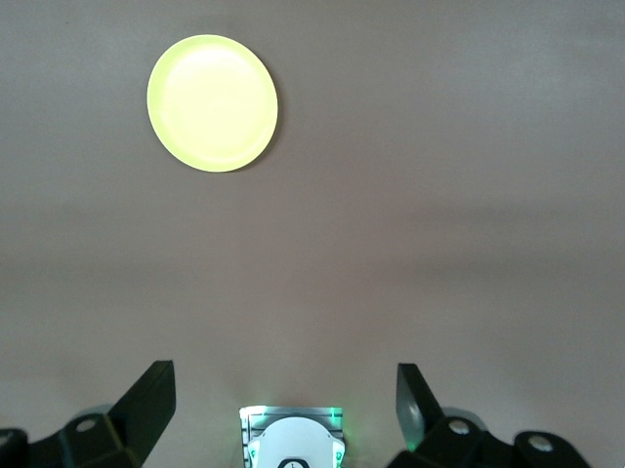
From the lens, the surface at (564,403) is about 70.6cm away.
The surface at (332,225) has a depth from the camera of 60.4cm.
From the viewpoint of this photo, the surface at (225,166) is 56.5cm away.
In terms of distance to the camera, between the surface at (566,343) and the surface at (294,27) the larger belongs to the surface at (566,343).
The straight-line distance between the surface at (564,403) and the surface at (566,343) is 13.2cm.
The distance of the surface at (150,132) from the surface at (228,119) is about 11.9cm.
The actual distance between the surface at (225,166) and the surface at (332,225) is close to 18.9cm.
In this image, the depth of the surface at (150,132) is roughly 56.3cm.
